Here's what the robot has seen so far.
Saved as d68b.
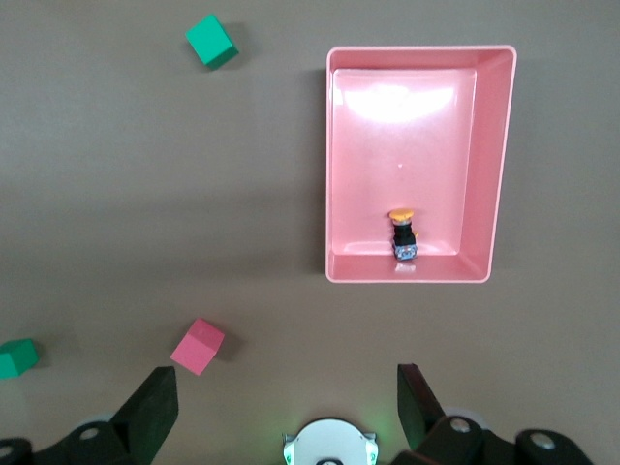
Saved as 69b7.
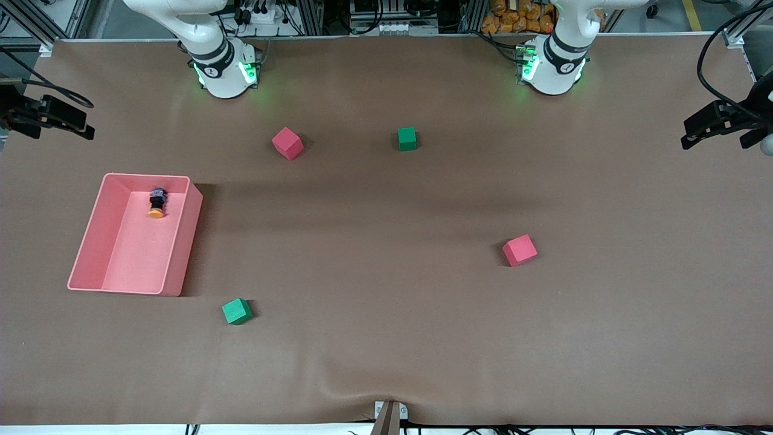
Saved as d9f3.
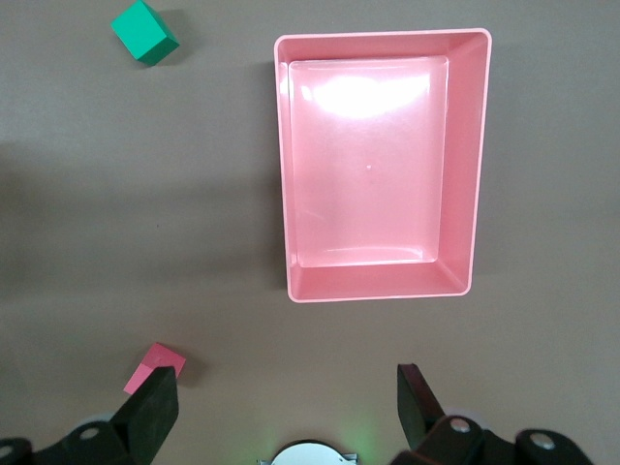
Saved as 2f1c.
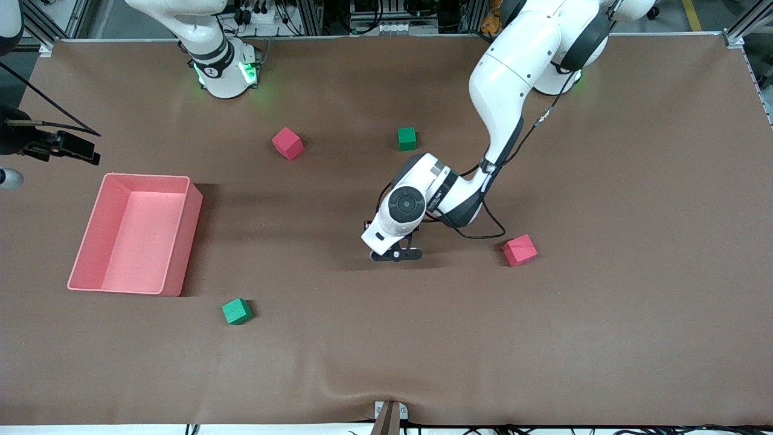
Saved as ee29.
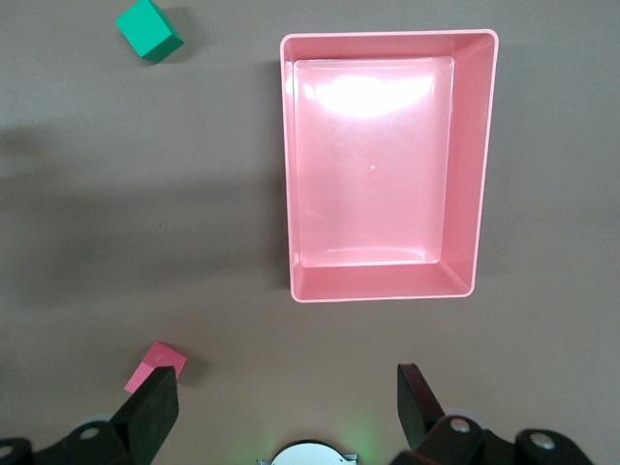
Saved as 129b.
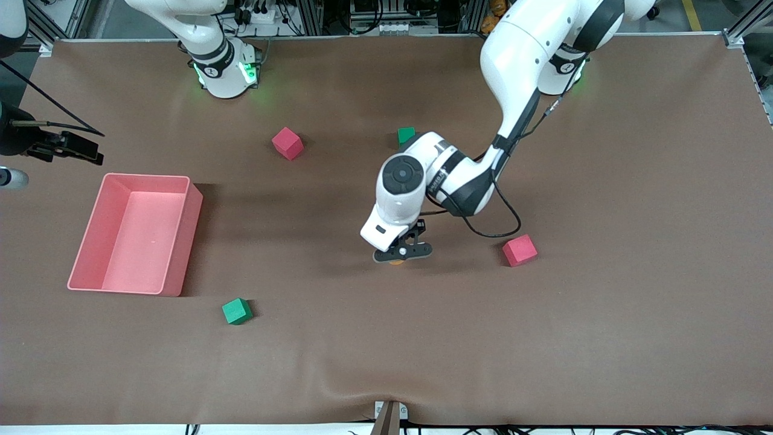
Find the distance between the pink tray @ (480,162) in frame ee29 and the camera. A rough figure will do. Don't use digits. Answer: Eighteen inches
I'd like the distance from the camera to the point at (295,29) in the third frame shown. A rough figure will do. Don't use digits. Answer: Nineteen inches
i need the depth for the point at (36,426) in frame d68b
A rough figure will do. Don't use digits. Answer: Thirty-one inches
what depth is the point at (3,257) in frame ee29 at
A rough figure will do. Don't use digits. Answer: Twenty-three inches
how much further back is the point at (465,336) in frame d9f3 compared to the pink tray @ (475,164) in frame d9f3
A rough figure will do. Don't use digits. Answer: Seven inches
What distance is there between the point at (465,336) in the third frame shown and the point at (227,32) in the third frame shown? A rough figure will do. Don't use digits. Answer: Twenty-three inches
